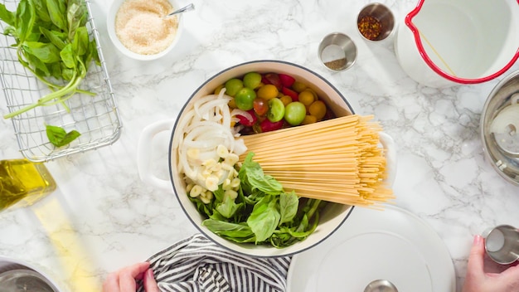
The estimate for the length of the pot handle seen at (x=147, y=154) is 3.3 inches.
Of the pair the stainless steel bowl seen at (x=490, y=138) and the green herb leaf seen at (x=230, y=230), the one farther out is the stainless steel bowl.
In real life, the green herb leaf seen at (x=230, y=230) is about 2.9 inches long.
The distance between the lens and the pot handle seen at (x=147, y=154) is 34.7 inches.
